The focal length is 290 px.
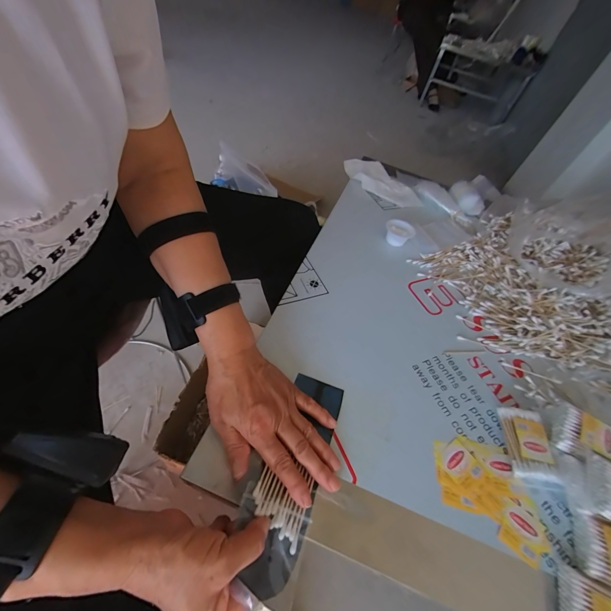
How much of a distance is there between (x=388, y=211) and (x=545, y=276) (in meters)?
0.299

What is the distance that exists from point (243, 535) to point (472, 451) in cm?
25.9

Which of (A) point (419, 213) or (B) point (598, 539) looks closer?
(B) point (598, 539)

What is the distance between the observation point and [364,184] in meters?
0.645

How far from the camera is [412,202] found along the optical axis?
64.5 centimetres

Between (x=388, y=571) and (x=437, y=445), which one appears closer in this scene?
(x=388, y=571)

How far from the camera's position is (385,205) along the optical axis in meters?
0.634

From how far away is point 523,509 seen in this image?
30.4cm

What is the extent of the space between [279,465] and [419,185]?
64.1 cm

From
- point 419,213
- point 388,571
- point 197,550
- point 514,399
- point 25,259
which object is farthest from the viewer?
point 419,213

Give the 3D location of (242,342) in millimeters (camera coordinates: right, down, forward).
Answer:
(-65, 38, 304)

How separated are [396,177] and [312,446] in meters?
0.627

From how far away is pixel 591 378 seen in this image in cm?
40.3

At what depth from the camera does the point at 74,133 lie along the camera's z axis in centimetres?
16.9

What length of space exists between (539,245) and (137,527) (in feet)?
2.322

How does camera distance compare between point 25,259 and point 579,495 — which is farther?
point 579,495

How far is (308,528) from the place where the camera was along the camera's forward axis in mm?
265

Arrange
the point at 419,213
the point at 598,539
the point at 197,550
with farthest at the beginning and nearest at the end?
the point at 419,213 → the point at 598,539 → the point at 197,550

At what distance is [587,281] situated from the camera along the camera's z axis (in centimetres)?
49.6

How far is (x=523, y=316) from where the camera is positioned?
45.0cm

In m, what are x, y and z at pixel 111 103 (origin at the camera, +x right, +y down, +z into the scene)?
(-0.121, -0.126, 0.183)

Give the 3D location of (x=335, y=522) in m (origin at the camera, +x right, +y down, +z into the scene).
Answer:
(0.028, 0.201, 0.273)

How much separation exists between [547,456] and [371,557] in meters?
0.227
